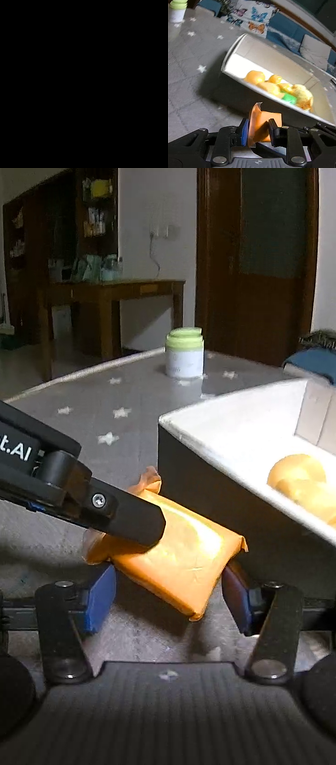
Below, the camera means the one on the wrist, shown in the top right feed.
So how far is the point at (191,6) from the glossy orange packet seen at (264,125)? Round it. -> 82 inches
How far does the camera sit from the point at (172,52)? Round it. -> 10 inches
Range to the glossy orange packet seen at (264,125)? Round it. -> 6 inches
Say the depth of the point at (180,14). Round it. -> 13 inches
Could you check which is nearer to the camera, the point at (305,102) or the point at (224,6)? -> the point at (305,102)
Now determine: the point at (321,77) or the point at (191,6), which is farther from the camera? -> the point at (191,6)
